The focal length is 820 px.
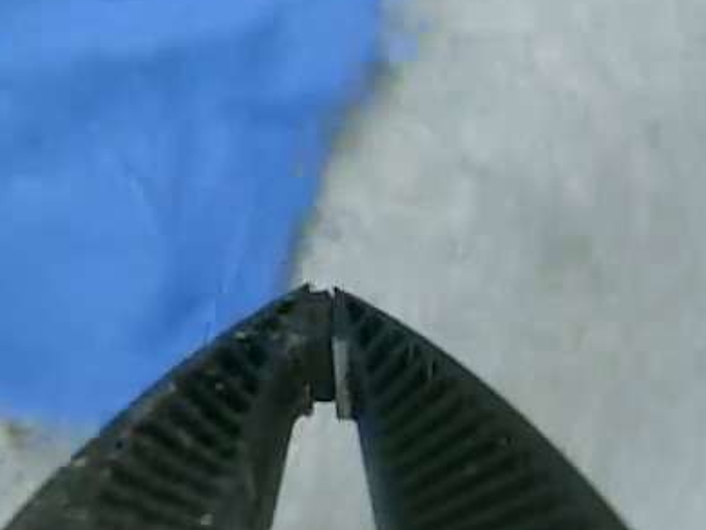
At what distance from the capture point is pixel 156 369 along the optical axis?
251mm

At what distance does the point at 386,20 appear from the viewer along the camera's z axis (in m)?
0.265

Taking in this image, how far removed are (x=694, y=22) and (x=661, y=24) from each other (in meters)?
0.014

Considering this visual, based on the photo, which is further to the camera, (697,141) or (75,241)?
(697,141)

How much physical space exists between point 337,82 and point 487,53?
5.5 cm

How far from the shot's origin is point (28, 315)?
0.238 metres

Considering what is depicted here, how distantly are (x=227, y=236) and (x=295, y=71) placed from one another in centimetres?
5.6

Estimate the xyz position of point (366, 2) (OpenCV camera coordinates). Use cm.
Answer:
(0.4, -8.5, 26.2)

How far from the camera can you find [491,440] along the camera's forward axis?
0.327 feet

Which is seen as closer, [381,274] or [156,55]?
[156,55]

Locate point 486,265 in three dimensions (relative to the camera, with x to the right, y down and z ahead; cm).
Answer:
(4.6, 0.0, 28.3)

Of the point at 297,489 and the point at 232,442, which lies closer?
the point at 232,442

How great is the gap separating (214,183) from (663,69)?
0.560ft

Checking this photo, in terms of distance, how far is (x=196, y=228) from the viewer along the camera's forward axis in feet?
0.823

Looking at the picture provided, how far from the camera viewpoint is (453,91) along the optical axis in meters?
0.274

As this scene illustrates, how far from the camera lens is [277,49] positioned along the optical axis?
25.4 cm

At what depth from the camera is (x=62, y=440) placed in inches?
9.62

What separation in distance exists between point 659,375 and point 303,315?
219 millimetres

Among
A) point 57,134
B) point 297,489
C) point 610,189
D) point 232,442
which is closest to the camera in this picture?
point 232,442

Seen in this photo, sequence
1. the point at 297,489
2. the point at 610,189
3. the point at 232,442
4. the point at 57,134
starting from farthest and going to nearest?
the point at 610,189, the point at 297,489, the point at 57,134, the point at 232,442

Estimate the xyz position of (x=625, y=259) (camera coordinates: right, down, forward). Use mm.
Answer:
(99, -2, 301)

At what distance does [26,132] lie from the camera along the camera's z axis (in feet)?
0.769

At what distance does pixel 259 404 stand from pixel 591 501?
0.137 ft
